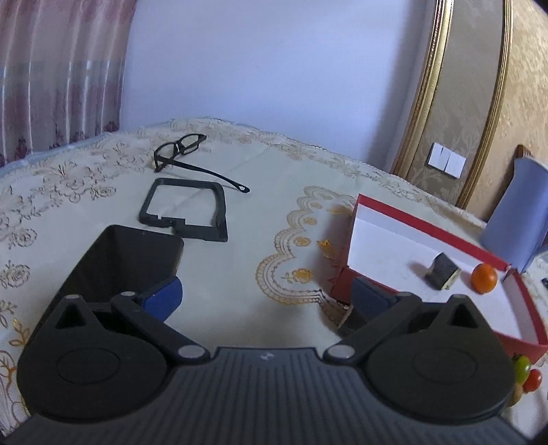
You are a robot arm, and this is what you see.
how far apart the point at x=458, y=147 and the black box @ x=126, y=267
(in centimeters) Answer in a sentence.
The direct distance between the point at x=458, y=147 and the black box @ x=126, y=267 works out to 108.6cm.
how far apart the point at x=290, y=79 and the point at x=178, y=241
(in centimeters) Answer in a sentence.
The direct distance between the point at x=290, y=79 and the point at x=178, y=241 works out to 85.6cm.
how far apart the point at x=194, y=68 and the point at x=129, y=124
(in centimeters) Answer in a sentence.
The direct distance between the point at x=194, y=68 and the point at x=129, y=124 works out to 41.7cm.
